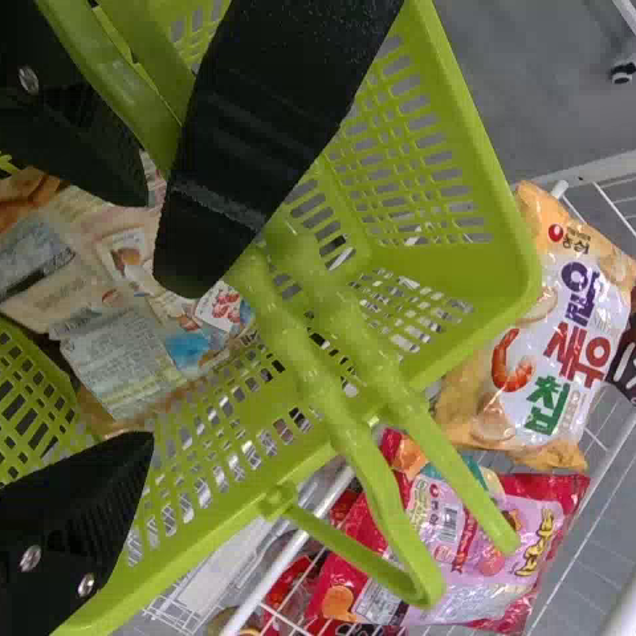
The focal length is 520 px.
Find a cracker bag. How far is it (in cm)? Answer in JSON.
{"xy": [518, 398], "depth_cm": 49.6}
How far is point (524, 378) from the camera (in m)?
0.500
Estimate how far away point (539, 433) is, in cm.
51.0
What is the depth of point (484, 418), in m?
0.487
